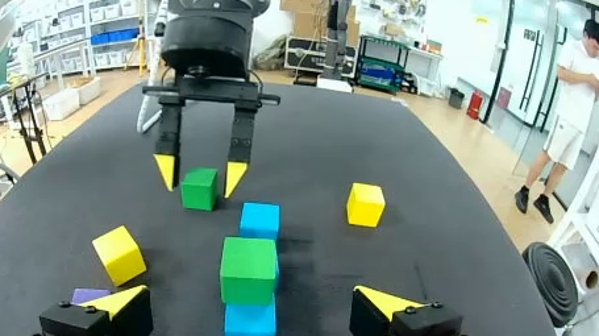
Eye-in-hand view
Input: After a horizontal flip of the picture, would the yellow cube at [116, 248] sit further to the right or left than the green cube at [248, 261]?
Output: Right
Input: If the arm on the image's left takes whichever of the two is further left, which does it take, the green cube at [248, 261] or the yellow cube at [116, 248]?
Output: The yellow cube
